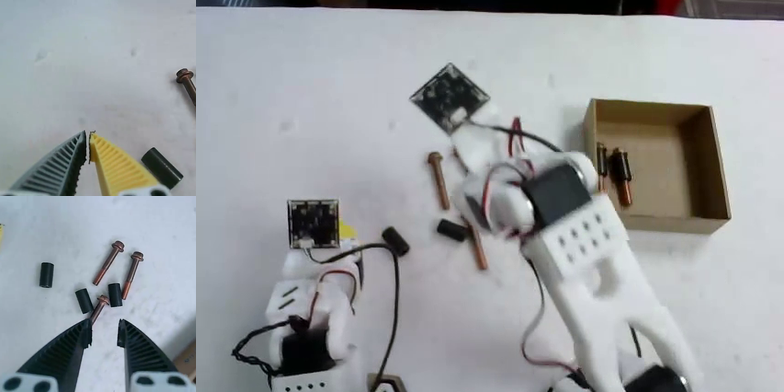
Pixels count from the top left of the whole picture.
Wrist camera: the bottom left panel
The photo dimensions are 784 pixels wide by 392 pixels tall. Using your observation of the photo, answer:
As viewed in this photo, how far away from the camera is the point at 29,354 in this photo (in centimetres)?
26.0

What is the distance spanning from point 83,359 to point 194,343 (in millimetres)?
163

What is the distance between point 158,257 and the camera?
0.285m

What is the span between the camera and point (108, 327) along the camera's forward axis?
0.273 metres

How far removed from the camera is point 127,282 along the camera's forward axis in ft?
0.877

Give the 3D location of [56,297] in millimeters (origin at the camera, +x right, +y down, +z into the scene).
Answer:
(-60, 5, 268)

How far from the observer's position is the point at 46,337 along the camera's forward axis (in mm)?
263

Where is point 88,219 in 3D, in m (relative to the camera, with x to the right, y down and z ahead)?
(-0.014, -0.111, 0.278)

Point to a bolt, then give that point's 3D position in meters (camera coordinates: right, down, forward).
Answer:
(97, 310), at (-0.001, 0.024, 0.261)

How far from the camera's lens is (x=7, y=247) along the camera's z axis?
0.869 ft

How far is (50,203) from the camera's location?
274mm

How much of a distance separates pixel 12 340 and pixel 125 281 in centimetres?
17.8

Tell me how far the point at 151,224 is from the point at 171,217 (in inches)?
1.37

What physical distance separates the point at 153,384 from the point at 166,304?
0.227 meters

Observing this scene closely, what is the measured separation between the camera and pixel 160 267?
285mm
